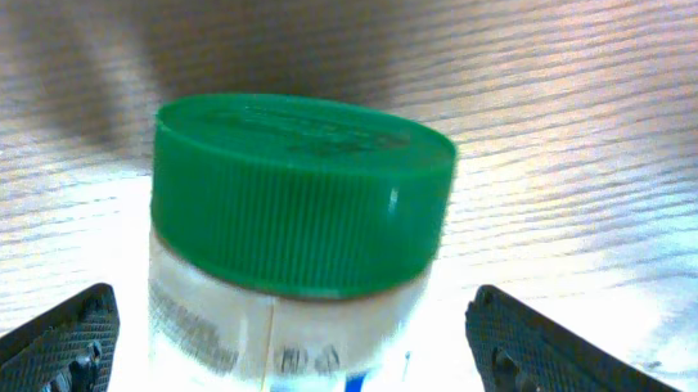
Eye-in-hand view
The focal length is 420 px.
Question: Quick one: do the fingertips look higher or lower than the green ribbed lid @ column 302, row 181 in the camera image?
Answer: lower

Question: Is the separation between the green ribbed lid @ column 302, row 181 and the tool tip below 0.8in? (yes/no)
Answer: no

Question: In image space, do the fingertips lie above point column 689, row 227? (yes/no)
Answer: no

